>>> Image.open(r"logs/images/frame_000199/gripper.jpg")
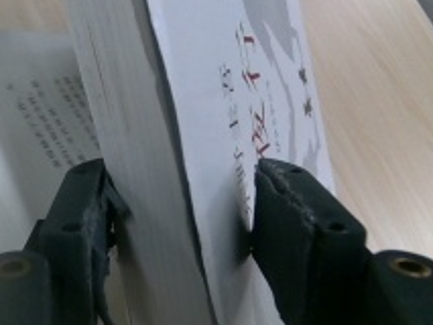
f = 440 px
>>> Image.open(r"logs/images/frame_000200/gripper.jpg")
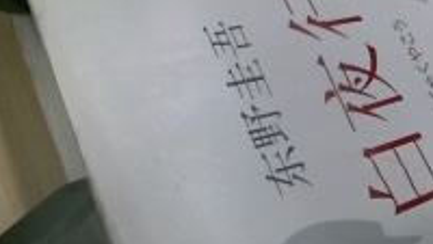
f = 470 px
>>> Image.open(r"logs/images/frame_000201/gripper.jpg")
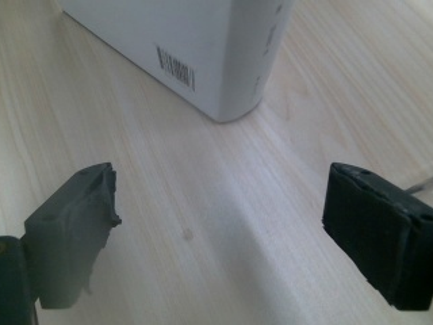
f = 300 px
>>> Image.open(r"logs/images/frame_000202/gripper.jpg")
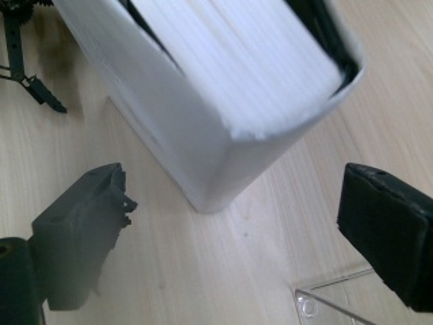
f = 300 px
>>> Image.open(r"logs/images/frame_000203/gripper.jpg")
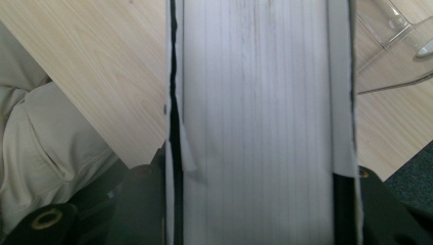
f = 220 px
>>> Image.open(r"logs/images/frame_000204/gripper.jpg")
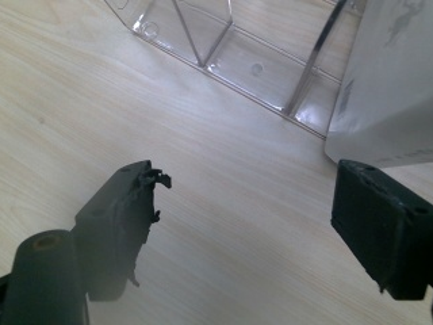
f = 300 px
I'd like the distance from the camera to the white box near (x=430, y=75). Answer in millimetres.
95
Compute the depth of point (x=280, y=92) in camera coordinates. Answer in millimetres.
236
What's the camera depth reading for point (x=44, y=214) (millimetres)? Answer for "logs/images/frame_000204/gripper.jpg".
260
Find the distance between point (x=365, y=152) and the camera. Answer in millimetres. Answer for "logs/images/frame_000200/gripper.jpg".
107
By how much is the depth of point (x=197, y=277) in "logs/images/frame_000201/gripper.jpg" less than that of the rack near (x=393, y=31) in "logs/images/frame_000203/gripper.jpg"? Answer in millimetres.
128
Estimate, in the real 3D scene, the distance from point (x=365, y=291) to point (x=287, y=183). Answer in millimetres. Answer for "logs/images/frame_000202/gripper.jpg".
118
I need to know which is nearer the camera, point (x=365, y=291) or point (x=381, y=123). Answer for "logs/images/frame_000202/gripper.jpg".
point (x=365, y=291)
